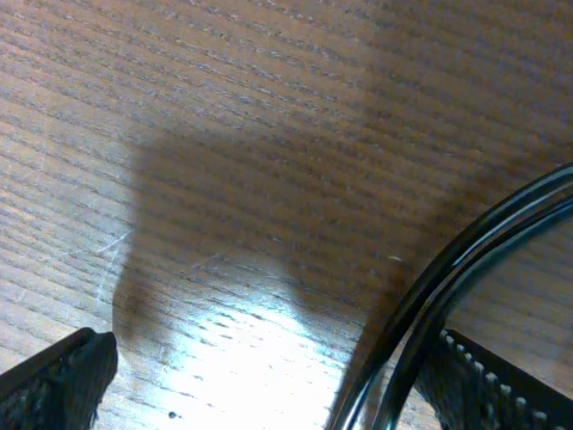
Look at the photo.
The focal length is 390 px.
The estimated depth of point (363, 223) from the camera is 0.092 m.
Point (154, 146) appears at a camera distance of 0.090 m.
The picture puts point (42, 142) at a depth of 0.091 m.
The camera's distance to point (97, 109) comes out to 0.089 m.
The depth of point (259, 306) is 0.097 m.
